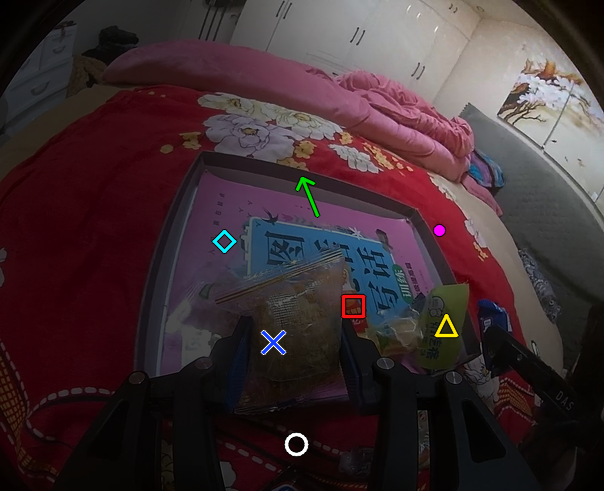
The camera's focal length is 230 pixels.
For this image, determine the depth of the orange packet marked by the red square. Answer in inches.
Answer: 6.4 inches.
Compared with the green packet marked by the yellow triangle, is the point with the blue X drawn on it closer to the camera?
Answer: Yes
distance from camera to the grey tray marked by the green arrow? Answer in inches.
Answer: Estimated at 10.2 inches.
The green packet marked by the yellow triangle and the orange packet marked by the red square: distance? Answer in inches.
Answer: Roughly 3.2 inches in a straight line.
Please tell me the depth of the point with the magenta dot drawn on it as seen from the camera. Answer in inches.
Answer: The depth is 13.5 inches.
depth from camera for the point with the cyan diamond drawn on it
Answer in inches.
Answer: The point with the cyan diamond drawn on it sits about 7.5 inches away.
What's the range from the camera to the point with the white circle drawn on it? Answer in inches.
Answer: Looks like 4.4 inches.
